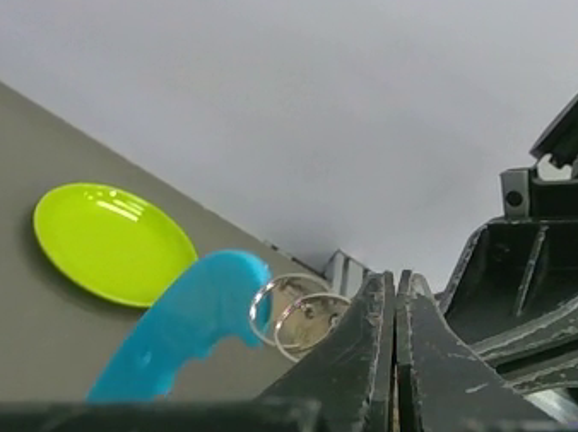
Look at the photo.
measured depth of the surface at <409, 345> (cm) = 9.9
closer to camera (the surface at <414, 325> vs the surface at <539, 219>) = surface at <414, 325>
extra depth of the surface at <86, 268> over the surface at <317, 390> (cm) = 50.9
